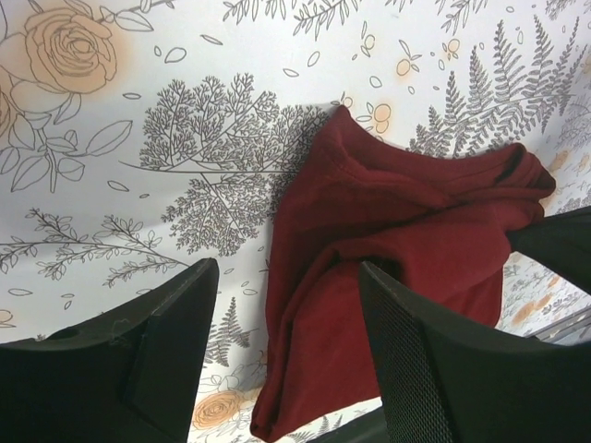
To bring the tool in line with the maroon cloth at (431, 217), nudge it right.
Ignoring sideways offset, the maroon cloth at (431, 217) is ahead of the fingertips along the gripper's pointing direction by 0.07 metres.
